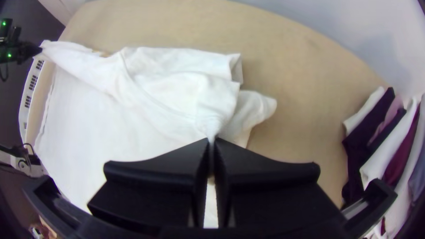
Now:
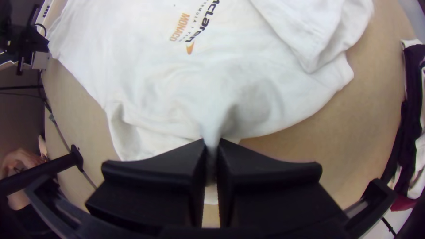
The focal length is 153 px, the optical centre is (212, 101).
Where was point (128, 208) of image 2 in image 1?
on the gripper
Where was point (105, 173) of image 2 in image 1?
on the gripper
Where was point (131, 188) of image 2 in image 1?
on the gripper
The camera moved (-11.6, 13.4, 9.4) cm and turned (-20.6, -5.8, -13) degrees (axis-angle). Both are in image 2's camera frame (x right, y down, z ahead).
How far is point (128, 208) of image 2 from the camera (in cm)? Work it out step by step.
Match in image 1: it moves with the camera, so can't triangulate
Depth ≈ 2.8 cm
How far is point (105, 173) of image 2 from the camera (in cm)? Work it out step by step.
Match in image 1: it moves with the camera, so can't triangulate
Depth ≈ 3.5 cm
